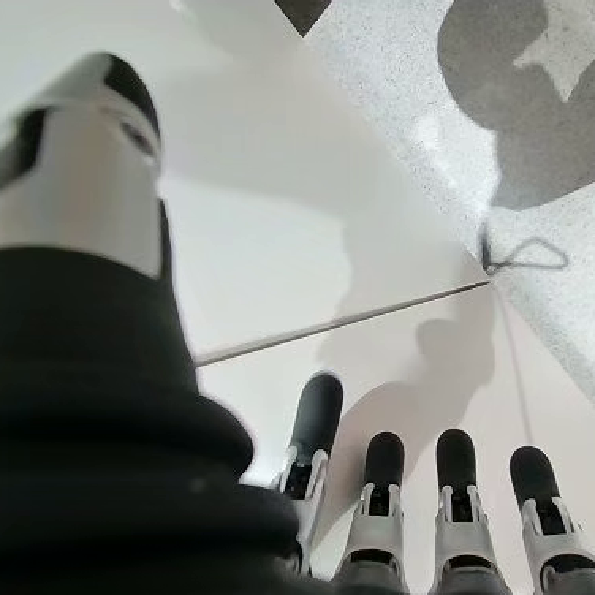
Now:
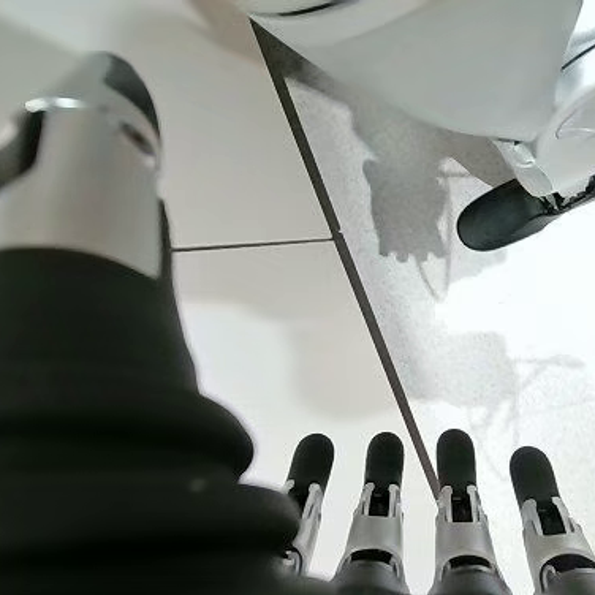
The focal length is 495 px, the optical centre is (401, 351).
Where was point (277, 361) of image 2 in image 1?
[517, 406]
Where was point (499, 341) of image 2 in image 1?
out of view
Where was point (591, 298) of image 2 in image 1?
out of view
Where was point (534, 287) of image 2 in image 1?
out of view
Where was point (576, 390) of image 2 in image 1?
out of view
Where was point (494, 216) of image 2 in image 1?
out of view
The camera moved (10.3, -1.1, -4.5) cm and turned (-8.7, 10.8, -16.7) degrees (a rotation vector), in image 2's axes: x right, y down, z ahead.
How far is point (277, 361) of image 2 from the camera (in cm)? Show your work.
In image 1: (517, 406)
Lens distortion: small
Without the rotation = (517, 406) rotated by (8.7, -10.8, 16.7) degrees = (413, 348)
Parallax in x = 413 − 277 = 136 px
Pixels from centre = 413 − 401 = 12 px
Depth = (focal length × move right − pixels from centre × move ahead) ÷ parallax = (495 × 10.3 − 12 × (-4.5)) ÷ 136 = (5098.5 − (-54)) ÷ 136 = 5152.5 ÷ 136 = 37.9 cm
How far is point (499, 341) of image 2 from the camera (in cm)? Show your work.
In image 1: out of view, so can't triangulate
Depth by eye ≈ 64.5 cm
